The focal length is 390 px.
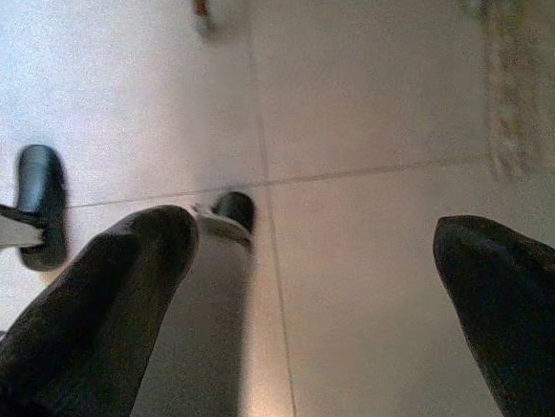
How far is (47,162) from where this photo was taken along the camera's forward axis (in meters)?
0.589

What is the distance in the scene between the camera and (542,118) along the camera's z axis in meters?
0.619

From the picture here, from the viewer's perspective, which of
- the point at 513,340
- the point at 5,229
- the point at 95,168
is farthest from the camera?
the point at 95,168

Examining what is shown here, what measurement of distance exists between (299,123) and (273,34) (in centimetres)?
14.2

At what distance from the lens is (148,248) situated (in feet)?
0.250

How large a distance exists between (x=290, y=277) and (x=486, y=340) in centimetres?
55.6

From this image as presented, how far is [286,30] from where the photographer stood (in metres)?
0.584

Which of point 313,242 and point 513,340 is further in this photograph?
point 313,242

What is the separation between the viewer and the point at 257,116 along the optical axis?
60.0 centimetres

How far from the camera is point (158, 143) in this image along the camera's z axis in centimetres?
60.2

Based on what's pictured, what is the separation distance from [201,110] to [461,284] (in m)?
0.559

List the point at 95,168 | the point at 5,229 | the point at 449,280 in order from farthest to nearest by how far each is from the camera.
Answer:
the point at 95,168 > the point at 5,229 > the point at 449,280

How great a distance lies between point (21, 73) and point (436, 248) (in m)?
0.691

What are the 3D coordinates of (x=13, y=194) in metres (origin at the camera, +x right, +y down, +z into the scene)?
(-0.429, -0.023, 0.611)

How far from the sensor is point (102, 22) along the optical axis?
1.892ft

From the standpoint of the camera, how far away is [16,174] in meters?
0.592

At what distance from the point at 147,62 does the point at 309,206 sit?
1.110ft

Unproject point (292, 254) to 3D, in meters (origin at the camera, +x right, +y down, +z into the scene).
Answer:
(0.025, 0.075, 0.626)

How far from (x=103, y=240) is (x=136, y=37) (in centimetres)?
60.4

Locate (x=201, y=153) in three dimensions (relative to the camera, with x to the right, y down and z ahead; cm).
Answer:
(-12.2, -8.8, 60.5)

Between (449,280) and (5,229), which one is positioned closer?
(449,280)

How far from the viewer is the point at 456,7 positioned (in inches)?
23.30
